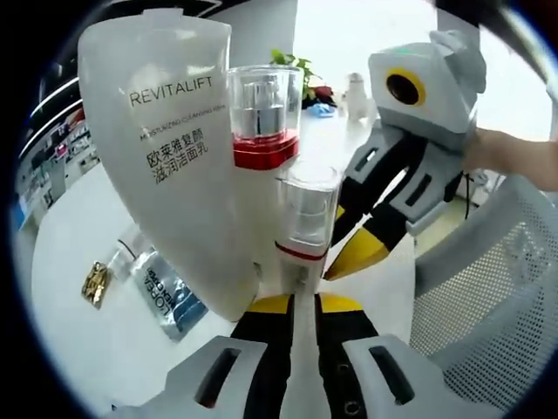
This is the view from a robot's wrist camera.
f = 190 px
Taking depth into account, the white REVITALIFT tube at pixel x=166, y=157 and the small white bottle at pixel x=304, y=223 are 58 millimeters apart.
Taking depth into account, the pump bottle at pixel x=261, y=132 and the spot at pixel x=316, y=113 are 852 millimeters apart.
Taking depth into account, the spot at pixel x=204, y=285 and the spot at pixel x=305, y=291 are 67 millimeters apart.
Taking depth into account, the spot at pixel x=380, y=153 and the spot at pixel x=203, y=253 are 133 millimeters apart.
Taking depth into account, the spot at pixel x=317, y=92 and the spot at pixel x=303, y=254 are 1395 millimeters apart.
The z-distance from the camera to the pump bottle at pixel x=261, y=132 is 78 millimeters.
